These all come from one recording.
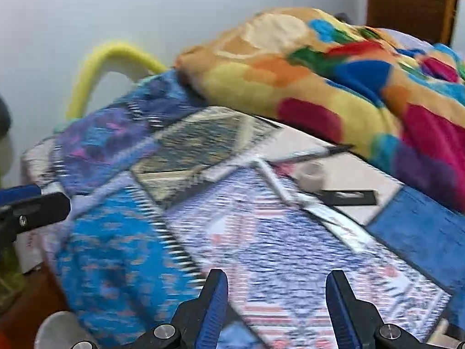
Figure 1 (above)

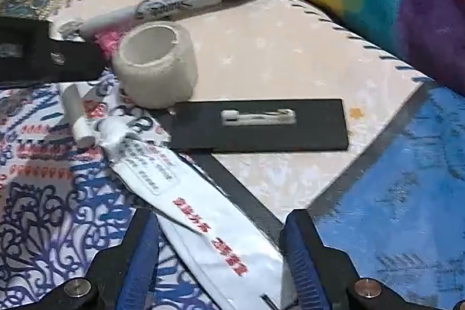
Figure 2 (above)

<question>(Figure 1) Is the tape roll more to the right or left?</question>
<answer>right</answer>
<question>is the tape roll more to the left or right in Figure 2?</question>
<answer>left</answer>
